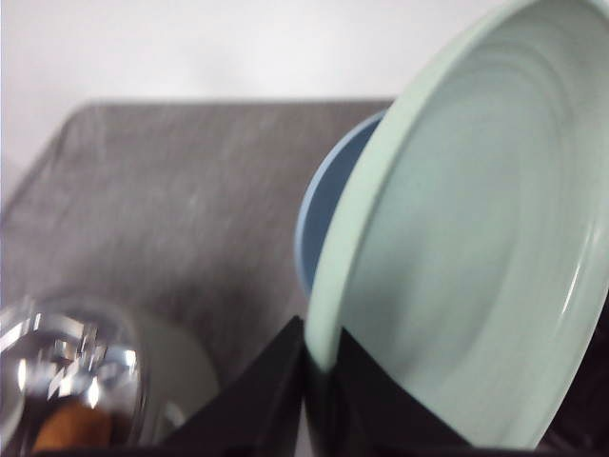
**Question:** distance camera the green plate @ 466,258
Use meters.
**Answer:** 0.180

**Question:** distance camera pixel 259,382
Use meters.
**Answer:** 0.087

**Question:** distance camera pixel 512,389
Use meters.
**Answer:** 0.213

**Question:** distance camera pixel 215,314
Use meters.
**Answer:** 0.511

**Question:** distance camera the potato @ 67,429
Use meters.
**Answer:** 0.385

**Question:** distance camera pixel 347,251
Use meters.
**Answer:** 0.089

